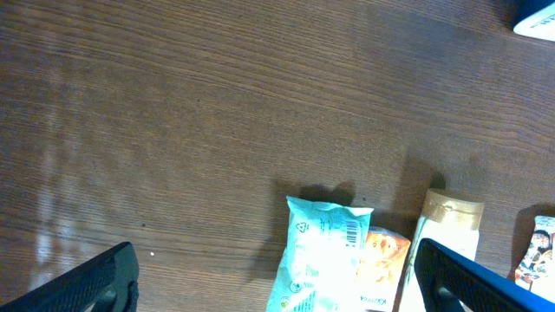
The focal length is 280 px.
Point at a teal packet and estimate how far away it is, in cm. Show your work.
Location: (315, 286)
Endpoints: (283, 254), (357, 265)
Size in pixels = sqrt((357 - 283)**2 + (265 - 254)**2) = 75 px
Physical size ~ 6.8 cm
Distance from the camera = focal length * physical size / size in pixels = 280 * 6.8 / 75 = 25.4 cm
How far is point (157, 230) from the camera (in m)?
0.264
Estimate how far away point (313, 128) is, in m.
0.272
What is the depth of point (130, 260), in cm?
9.1
